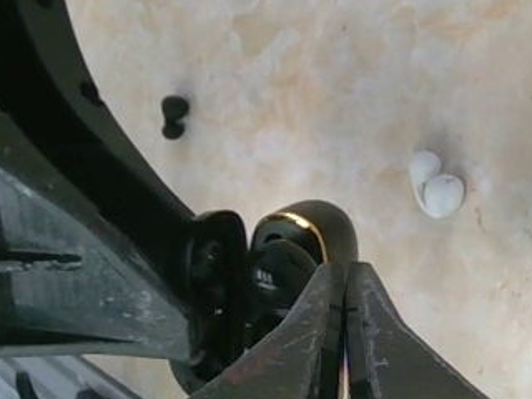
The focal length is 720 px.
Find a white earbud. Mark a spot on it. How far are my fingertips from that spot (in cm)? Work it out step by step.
Where the fingertips would meet: pixel (346, 275), depth ≈ 14.9 cm
White earbud: pixel (436, 187), depth ≈ 28.5 cm
Forward = object depth - fingertip depth = 28.5 - 14.9 = 13.6 cm
Right of the fingertips ≈ 3.2 cm
Down from the fingertips ≈ -1.6 cm
Distance = √(forward² + right² + down²) = √(13.6² + 3.2² + (-1.6)²) = 14.1 cm
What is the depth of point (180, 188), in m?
0.44
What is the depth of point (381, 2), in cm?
32.0
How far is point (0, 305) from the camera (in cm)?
19.0
